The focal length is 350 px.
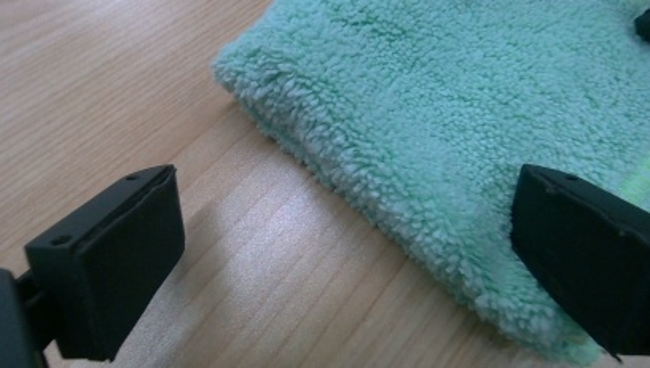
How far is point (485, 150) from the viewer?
90 mm

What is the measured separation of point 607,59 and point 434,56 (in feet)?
0.18

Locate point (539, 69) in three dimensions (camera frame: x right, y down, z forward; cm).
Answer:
(6.3, -3.4, 10.0)

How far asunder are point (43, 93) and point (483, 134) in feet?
0.48

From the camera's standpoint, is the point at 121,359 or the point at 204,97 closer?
the point at 121,359

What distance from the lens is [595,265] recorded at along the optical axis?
0.209 ft

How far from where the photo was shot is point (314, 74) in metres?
0.09

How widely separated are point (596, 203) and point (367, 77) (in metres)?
0.06

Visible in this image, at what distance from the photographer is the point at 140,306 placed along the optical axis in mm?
72

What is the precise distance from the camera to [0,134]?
0.376ft

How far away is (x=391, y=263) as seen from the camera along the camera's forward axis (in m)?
0.10

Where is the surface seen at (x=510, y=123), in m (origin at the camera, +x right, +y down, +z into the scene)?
(0.050, -0.016, 0.093)

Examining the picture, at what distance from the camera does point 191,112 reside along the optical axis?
118 millimetres

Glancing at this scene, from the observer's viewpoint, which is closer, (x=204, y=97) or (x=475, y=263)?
(x=475, y=263)

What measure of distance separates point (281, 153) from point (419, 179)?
0.05 meters

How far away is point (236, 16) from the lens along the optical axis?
13.4cm

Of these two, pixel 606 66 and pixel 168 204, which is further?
pixel 606 66
